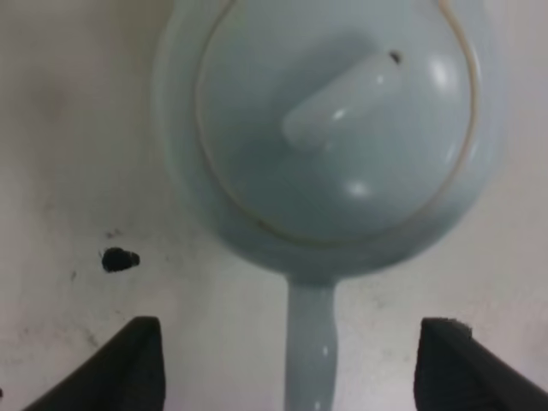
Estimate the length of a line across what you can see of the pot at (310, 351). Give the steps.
Physical span: about 8.9 cm
Edges: (187, 205), (471, 205)
Span in the image = 471 - 187 = 284 px
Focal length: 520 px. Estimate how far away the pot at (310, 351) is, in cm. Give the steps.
Distance from the camera = focal length * physical span / span in the image = 520 * 8.9 / 284 = 16.3 cm
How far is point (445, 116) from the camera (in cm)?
16.0
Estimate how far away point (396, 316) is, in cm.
17.1
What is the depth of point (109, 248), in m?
0.168
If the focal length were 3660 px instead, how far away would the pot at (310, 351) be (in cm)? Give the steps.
Distance from the camera = focal length * physical span / span in the image = 3660 * 8.9 / 284 = 114.7 cm
